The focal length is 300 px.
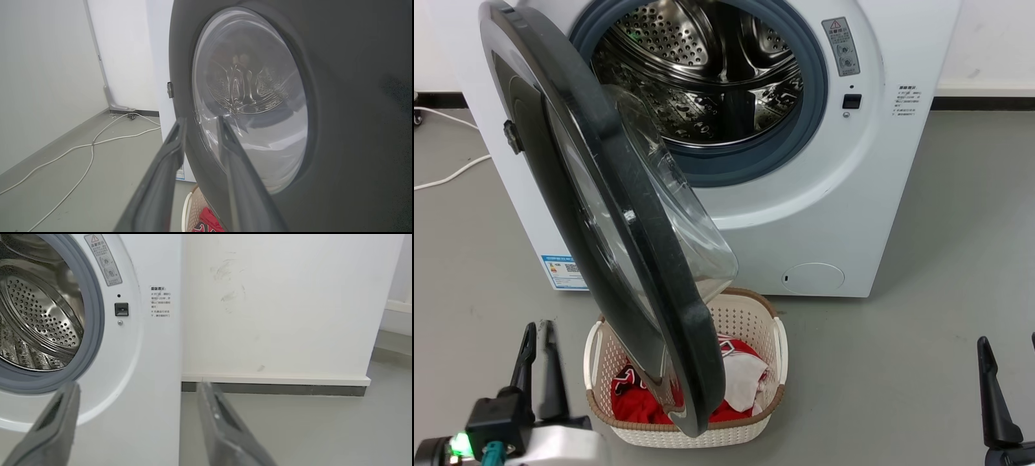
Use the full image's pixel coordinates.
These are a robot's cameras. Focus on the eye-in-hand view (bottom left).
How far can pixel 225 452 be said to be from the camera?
8.5 centimetres

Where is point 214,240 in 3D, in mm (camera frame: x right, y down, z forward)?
(20, -345, 1005)

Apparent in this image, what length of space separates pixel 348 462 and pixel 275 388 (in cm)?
37.4

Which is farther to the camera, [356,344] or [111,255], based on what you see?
[356,344]

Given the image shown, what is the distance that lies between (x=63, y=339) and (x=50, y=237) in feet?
1.694

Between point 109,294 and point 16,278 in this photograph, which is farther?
point 16,278

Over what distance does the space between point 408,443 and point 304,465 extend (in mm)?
344

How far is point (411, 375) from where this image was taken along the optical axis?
4.708 feet

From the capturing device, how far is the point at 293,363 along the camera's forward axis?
1.182 m

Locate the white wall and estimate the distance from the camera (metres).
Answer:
(292, 249), 1.035 metres

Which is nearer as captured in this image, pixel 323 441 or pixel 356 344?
pixel 323 441

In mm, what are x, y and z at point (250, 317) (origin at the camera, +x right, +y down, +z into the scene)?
(146, -110, 1107)

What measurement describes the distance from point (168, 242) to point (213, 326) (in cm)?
69.0

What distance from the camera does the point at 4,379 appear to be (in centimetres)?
51.7

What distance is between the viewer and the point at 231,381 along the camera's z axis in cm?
119.1

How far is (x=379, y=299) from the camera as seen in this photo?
111.4 centimetres

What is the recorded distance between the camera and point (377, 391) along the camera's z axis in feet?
4.267

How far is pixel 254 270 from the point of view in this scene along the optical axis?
1.049 m
